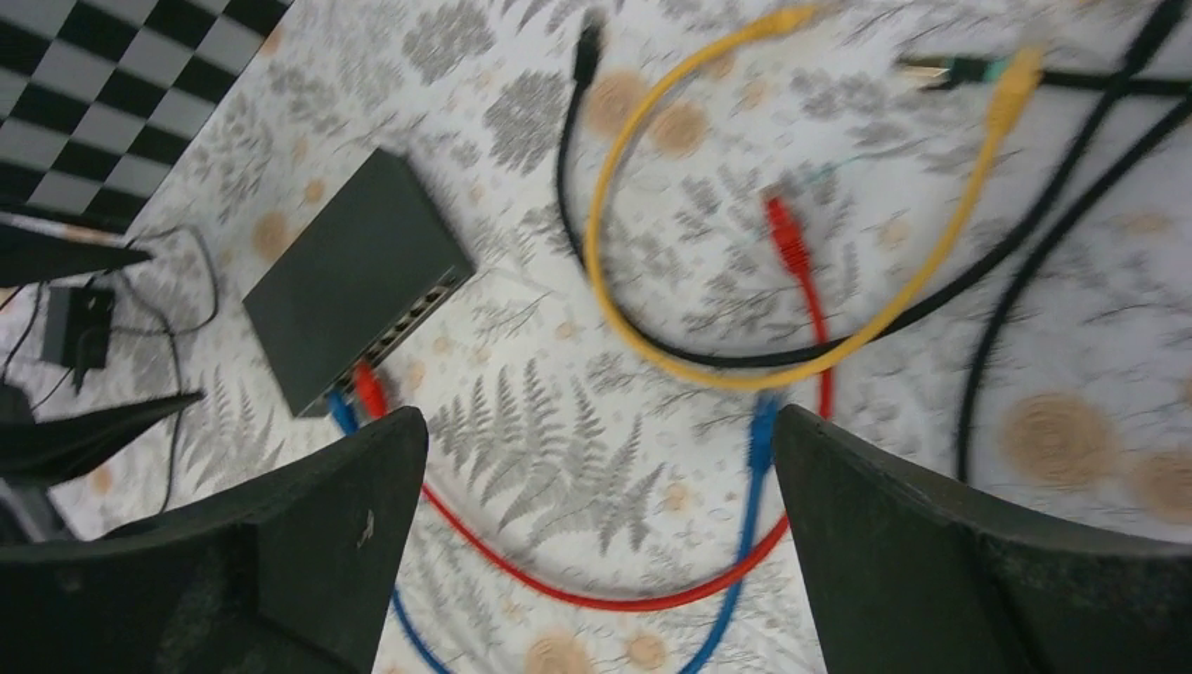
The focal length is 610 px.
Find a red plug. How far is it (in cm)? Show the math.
Location: (783, 223)
Edge pixels: (777, 189), (797, 277)
Apparent size = √((797 − 777)² + (277 − 189)²) = 90 px
Real size ≈ 4.3 cm
Depth = focal length × real size / apparent size = 610 × 4.3 / 90 = 29.1 cm
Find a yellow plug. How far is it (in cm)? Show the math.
Location: (1019, 77)
Edge pixels: (989, 132), (1038, 48)
Apparent size = √((1038 − 989)² + (132 − 48)²) = 97 px
Real size ≈ 4.1 cm
Depth = focal length × real size / apparent size = 610 × 4.1 / 97 = 25.8 cm
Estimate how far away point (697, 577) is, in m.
0.301
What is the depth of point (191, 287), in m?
0.492
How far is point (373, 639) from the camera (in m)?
0.115
